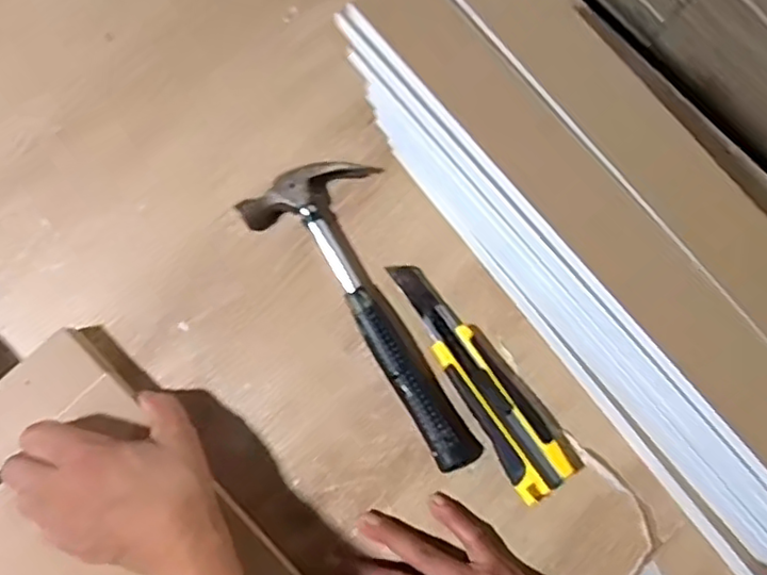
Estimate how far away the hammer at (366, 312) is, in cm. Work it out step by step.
Opposite edges: (272, 182), (483, 450)
Real size across the view ≈ 23.1 cm
Size in the image = √((483 - 272)² + (450 - 182)²) = 341 px
Focal length ≈ 680 px
Depth = focal length × real size / size in the image = 680 × 23.1 / 341 = 46.1 cm
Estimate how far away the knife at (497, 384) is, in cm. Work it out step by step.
Opposite edges: (412, 265), (550, 494)
Real size across the view ≈ 18.1 cm
Size in the image = √((550 - 412)² + (494 - 265)²) = 267 px
Depth = focal length × real size / size in the image = 680 × 18.1 / 267 = 46.1 cm
